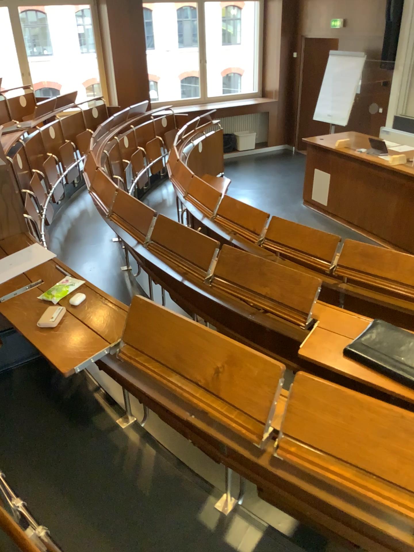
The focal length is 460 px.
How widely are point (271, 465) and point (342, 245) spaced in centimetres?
176

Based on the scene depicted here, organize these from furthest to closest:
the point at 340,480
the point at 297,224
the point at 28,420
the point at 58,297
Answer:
1. the point at 297,224
2. the point at 28,420
3. the point at 58,297
4. the point at 340,480

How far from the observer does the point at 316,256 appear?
111 inches

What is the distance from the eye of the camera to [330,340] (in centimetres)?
185

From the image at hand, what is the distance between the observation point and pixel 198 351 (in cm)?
130

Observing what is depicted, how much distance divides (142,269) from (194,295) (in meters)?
0.74

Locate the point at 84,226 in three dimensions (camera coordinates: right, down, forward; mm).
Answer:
(-1316, -470, 4922)

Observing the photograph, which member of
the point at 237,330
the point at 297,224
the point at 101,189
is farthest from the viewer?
the point at 101,189

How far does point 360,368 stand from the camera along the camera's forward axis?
5.72 feet

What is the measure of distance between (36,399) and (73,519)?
76cm

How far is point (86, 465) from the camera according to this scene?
78.5 inches

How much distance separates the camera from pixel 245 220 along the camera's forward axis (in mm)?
3262

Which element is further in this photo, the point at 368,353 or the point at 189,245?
the point at 189,245

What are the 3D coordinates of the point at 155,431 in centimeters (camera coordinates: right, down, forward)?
(-26, 84, 236)

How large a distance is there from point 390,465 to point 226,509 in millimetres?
992

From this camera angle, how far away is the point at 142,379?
1497 mm

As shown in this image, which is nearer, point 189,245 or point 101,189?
point 189,245

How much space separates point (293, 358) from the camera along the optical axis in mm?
2141

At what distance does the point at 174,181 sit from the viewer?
420 cm

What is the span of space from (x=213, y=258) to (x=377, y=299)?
1.08 meters

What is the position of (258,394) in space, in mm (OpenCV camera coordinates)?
(136, 321, 1174)

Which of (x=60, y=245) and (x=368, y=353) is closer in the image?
(x=368, y=353)

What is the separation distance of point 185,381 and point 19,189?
59.6 inches
